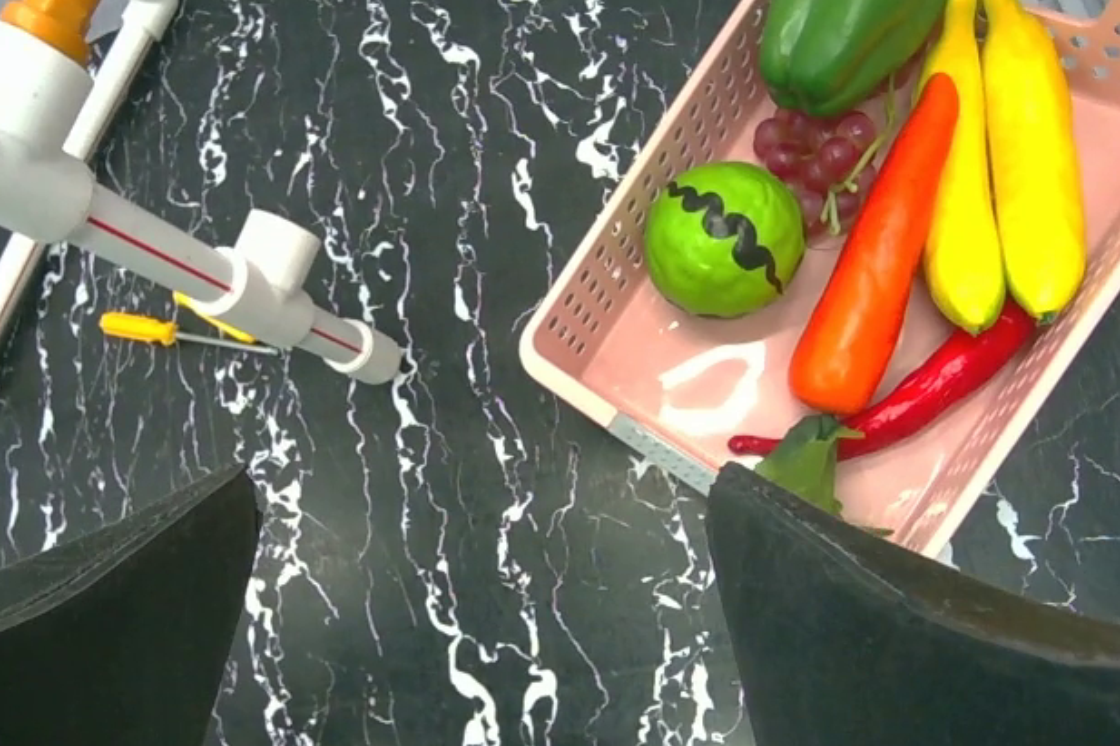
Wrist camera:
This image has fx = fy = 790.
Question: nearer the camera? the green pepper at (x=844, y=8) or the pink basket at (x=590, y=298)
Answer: Pretty sure it's the green pepper.

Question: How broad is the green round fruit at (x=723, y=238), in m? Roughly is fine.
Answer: About 0.08 m, judging by the image.

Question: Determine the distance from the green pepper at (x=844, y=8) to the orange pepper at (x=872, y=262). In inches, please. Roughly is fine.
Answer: ~5 in

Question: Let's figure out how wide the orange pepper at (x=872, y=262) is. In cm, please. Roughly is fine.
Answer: Close to 3 cm.

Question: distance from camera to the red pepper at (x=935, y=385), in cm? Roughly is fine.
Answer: Looks like 38 cm.

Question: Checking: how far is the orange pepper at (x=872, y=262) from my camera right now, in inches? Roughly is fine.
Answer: 15 in from the camera.

